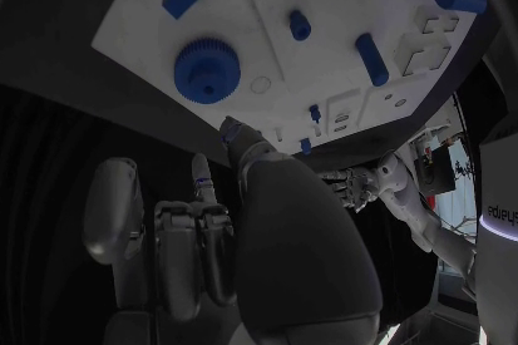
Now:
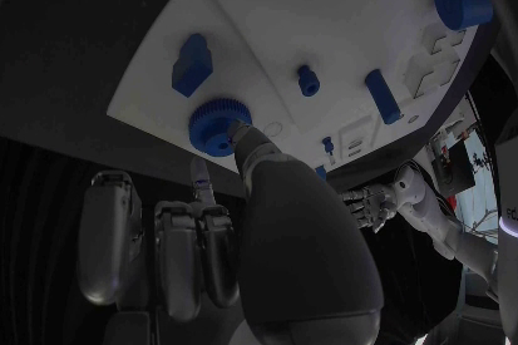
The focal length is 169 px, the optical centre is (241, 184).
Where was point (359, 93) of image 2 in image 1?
[349, 55]
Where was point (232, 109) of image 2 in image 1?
[220, 50]
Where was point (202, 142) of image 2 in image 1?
[187, 84]
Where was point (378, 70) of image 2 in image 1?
[369, 35]
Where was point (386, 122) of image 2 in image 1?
[375, 83]
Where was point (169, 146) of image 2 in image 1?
[153, 91]
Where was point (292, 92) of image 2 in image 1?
[283, 37]
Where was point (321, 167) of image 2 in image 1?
[307, 140]
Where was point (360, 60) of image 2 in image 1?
[352, 19]
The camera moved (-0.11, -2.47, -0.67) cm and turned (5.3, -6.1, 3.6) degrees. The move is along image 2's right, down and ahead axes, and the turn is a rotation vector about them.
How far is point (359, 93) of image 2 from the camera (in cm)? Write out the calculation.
Same point in image 1: (349, 55)
Lens distortion: too large to triangulate
Estimated depth ≈ 12.9 cm
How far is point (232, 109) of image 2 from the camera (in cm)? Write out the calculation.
Same point in image 1: (220, 50)
Lens distortion: too large to triangulate
Estimated depth ≈ 13.2 cm
